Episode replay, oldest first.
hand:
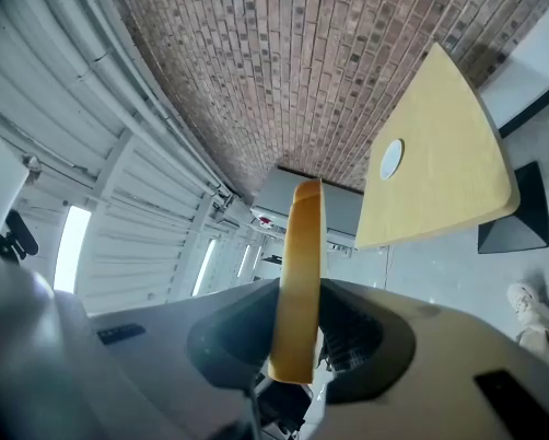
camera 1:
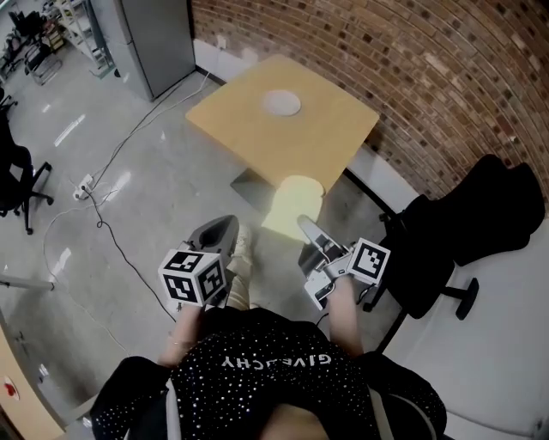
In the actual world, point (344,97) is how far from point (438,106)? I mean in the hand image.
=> approximately 0.68 m
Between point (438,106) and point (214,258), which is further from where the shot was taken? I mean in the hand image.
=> point (214,258)
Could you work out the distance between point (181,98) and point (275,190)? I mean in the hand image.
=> approximately 1.37 m
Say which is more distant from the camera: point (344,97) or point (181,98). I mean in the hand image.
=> point (181,98)
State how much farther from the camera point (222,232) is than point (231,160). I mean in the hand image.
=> approximately 2.51 m
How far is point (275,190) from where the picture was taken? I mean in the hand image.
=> approximately 1.88 m
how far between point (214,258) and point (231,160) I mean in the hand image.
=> approximately 3.70 m
